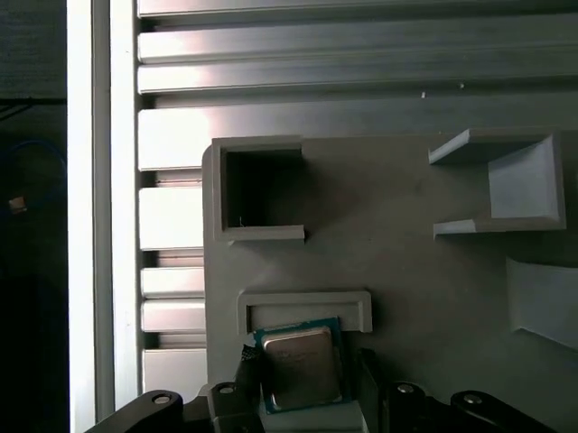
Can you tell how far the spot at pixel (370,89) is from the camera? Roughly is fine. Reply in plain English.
Close to 0.18 m.
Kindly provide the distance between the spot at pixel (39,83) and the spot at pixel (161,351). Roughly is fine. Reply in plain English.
About 1.24 m apart.
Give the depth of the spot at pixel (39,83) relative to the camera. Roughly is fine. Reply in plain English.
Depth: 1.08 m.
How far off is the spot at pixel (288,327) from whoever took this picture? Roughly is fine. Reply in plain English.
0.16 m or so.
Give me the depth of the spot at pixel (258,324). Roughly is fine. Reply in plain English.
Maybe 0.16 m.
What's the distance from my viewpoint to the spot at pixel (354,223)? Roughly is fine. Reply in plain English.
The depth is 0.17 m.
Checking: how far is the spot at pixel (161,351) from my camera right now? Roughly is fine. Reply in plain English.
Approximately 0.17 m.
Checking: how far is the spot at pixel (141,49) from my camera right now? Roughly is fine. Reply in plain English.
About 0.18 m from the camera.
